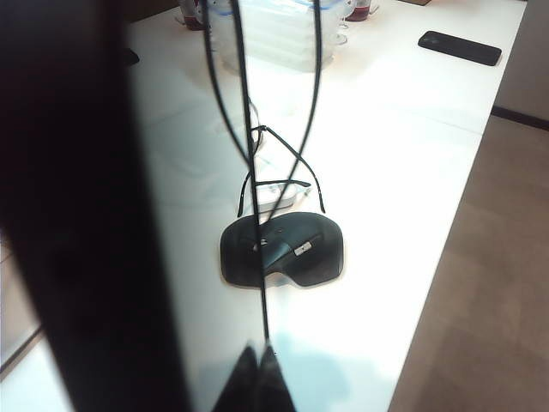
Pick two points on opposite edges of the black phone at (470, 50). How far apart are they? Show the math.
Physical size ~ 16.7 cm
Edge pixels: (421, 37), (499, 58)
Size in the image = sqrt((499 - 421)**2 + (58 - 37)**2) = 81 px
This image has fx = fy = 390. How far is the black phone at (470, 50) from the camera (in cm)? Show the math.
Depth = focal length * physical size / size in the image = 390 * 16.7 / 81 = 80.4 cm
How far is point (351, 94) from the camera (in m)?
0.676
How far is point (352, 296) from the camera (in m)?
0.382
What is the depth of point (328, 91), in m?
0.680
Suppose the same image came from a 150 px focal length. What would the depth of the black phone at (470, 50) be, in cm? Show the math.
Depth = focal length * physical size / size in the image = 150 * 16.7 / 81 = 30.9 cm
